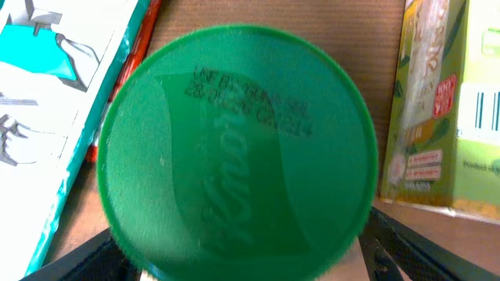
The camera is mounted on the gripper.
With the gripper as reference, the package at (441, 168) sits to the right.
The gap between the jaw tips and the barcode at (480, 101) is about 9 cm.
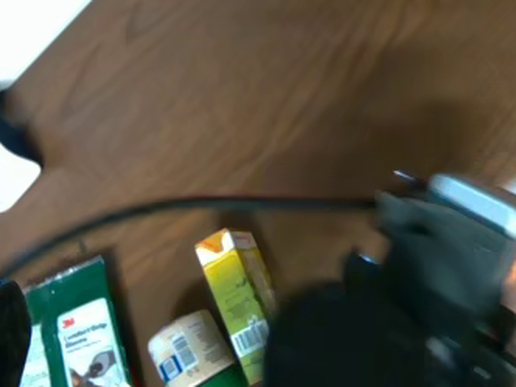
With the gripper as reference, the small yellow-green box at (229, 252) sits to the left.
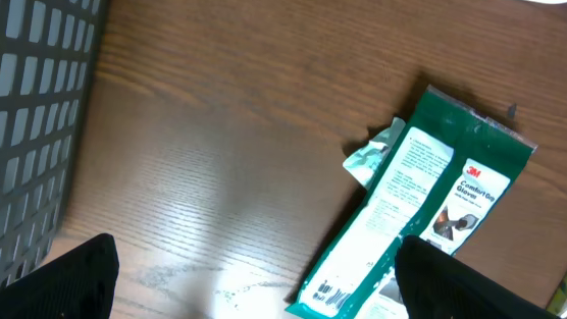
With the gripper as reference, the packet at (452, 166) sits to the right.
